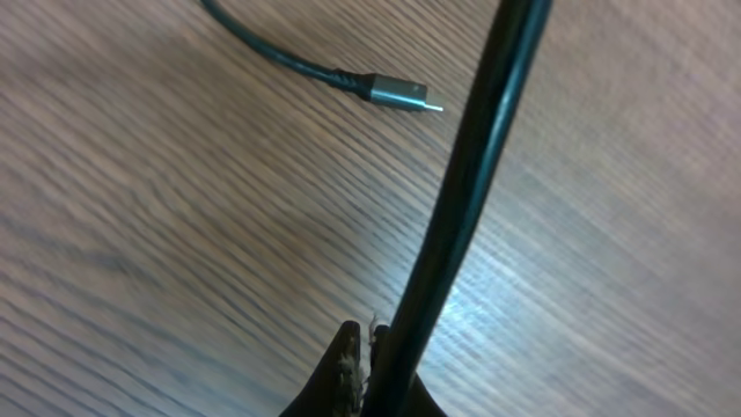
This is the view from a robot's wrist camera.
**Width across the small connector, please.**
About 0.5 inches.

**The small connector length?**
About 1.1 inches.

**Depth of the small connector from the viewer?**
About 5.8 inches.

